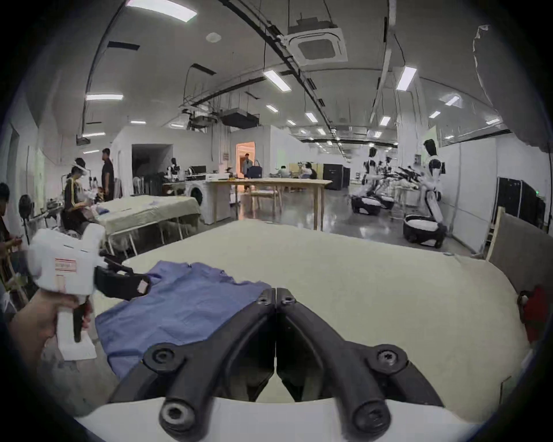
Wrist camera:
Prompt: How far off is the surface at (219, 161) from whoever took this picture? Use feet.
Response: 24.1 ft

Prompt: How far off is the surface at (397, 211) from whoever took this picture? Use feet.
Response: 11.9 ft

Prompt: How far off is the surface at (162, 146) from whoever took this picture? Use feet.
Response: 18.2 ft

